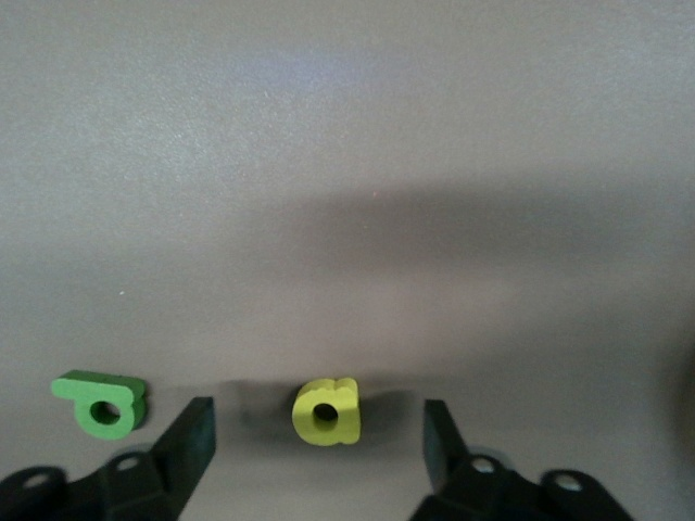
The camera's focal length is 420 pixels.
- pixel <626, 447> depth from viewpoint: 0.163m.
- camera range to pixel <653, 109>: 0.137m.
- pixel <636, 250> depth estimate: 0.147m.
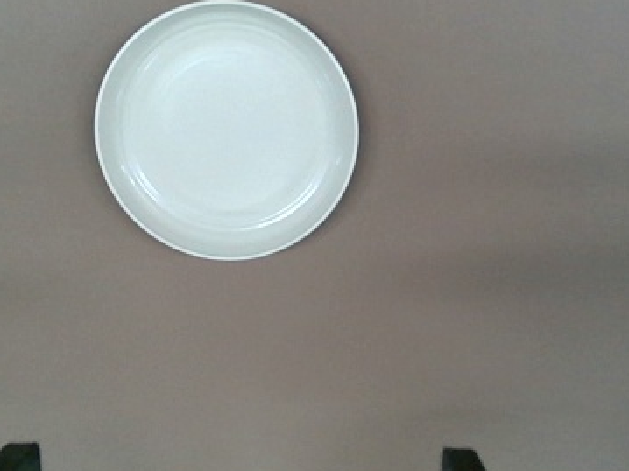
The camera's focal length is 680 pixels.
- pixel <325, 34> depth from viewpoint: 0.508m.
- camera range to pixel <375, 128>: 0.532m.
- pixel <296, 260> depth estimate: 0.567m.
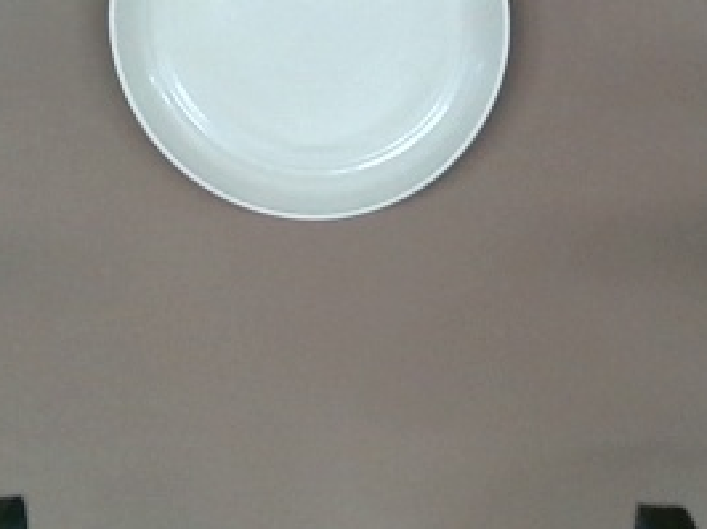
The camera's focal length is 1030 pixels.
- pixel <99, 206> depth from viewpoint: 0.574m.
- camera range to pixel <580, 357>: 0.594m.
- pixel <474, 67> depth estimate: 0.515m.
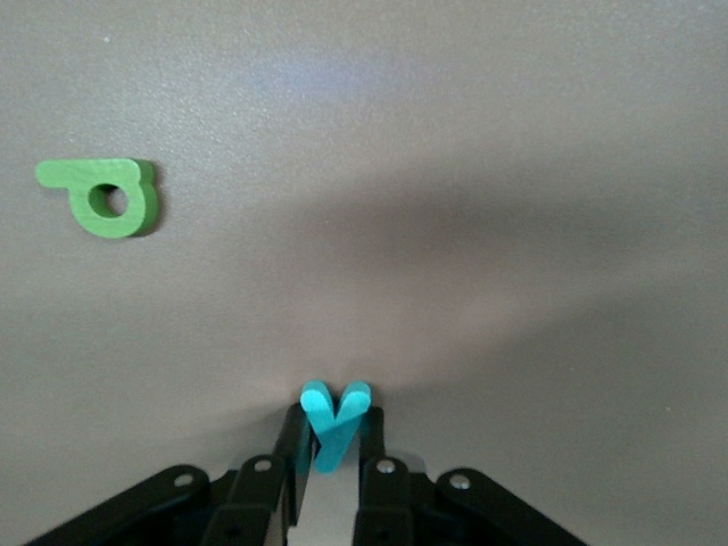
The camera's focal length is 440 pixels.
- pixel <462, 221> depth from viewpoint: 0.141m.
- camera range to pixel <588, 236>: 0.141m.
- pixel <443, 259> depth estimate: 0.144m.
